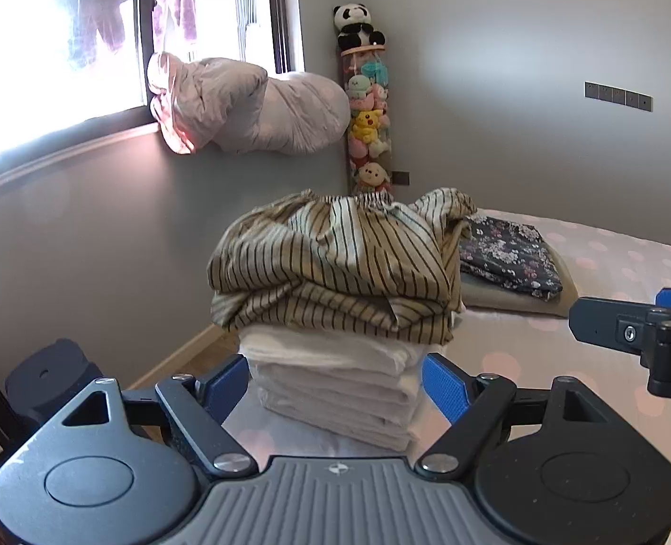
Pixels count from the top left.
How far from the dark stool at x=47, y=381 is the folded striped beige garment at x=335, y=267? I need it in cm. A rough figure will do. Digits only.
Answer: 75
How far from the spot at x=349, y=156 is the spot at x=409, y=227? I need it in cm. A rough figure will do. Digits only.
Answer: 181
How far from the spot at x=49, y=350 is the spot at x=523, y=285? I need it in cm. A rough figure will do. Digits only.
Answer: 113
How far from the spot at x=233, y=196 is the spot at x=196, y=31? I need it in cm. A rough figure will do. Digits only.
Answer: 127
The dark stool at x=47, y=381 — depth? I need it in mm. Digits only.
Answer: 582
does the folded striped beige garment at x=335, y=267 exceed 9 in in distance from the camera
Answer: Yep
